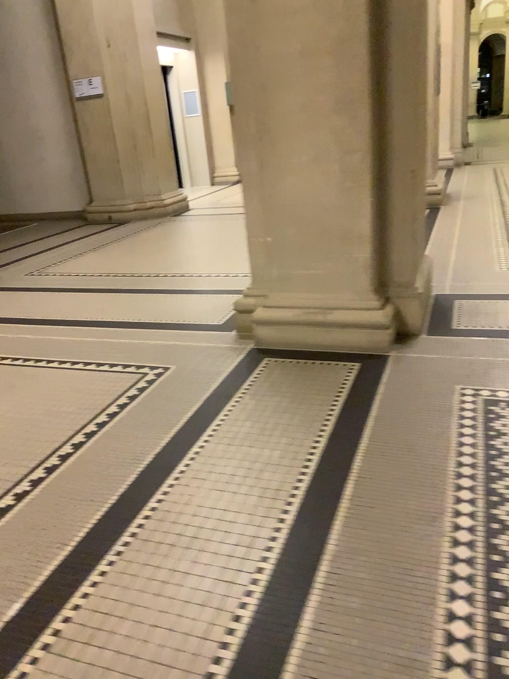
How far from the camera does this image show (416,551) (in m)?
1.50

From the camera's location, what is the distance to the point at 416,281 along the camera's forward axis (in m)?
2.92

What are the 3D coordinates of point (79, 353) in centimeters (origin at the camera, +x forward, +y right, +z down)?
(315, -97, 12)

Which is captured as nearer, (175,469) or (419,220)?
(175,469)

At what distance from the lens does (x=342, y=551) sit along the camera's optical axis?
152 cm

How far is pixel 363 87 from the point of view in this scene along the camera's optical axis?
98.4 inches

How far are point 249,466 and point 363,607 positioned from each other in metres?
0.69

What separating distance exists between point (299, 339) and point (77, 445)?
1200 mm

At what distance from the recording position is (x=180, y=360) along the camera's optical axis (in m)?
2.90

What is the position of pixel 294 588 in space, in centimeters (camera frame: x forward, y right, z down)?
(142, 10, 65)

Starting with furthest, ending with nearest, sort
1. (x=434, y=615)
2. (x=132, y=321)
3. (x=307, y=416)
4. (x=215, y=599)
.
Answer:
(x=132, y=321) > (x=307, y=416) > (x=215, y=599) > (x=434, y=615)

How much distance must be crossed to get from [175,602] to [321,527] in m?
0.46

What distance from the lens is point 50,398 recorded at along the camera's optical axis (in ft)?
8.65

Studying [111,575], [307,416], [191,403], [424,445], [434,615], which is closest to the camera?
[434,615]

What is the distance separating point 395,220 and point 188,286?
1.88m

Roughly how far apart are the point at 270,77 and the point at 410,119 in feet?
2.18

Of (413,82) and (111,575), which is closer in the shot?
(111,575)

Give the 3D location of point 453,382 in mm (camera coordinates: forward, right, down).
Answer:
(2404, 853, 213)

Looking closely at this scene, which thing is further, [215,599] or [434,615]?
[215,599]

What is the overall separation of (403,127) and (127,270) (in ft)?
9.55

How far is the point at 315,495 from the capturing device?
176cm

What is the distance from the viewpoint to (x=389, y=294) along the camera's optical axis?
289 centimetres

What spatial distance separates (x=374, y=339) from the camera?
9.04 feet
